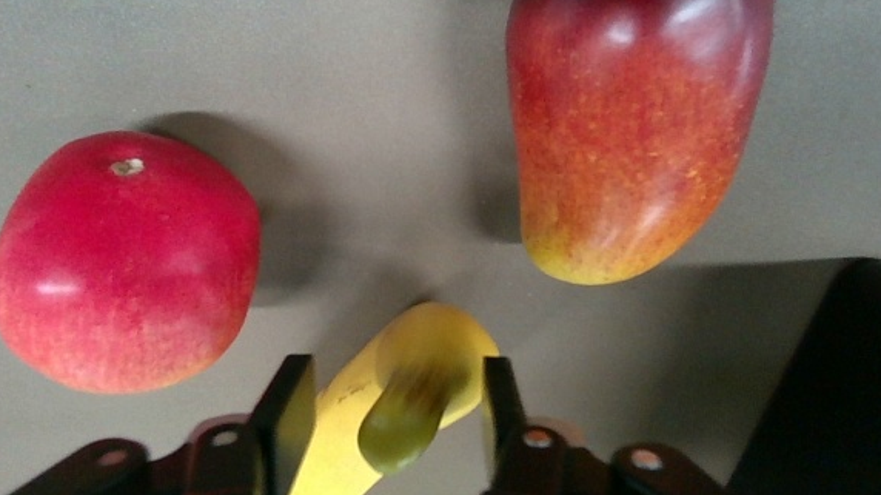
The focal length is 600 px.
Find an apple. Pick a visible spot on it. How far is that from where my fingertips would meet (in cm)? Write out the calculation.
Where the fingertips would meet: pixel (395, 408), depth ≈ 16.4 cm
Apple: pixel (125, 256), depth ≈ 15.5 cm
Forward = object depth - fingertip depth = 15.5 - 16.4 = -0.9 cm
Right of the fingertips ≈ -7.0 cm
Down from the fingertips ≈ -4.3 cm
Distance = √(forward² + right² + down²) = √((-0.9)² + (-7.0)² + (-4.3)²) = 8.3 cm
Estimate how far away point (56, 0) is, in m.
0.193
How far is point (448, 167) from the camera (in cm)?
21.0
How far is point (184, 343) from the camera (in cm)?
16.9
